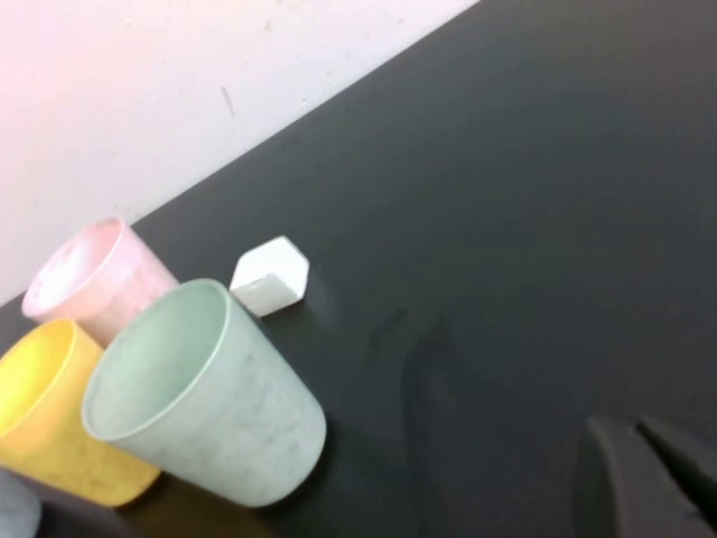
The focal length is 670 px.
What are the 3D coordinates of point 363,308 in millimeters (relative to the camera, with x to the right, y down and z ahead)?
(7, 17, 356)

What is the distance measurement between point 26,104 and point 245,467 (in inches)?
15.93

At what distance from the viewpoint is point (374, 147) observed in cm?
44.9

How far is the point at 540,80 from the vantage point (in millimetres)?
391

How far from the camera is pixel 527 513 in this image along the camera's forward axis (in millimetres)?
231

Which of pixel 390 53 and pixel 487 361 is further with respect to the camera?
pixel 390 53

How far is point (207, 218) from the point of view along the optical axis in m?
0.535

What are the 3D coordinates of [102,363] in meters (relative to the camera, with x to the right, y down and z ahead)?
(-0.109, 0.038, 0.300)

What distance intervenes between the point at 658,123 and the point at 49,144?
0.471 m

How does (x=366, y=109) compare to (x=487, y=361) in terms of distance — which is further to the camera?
(x=366, y=109)

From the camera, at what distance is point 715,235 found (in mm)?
258

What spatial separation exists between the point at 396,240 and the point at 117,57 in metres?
0.295

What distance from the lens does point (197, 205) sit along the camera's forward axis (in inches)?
22.07

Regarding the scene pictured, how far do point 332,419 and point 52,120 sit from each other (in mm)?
390

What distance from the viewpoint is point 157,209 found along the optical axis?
2.029 ft

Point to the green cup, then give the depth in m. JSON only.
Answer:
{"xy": [202, 399], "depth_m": 0.252}

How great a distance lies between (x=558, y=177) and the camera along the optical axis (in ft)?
1.097

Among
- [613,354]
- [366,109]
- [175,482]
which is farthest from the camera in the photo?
[366,109]
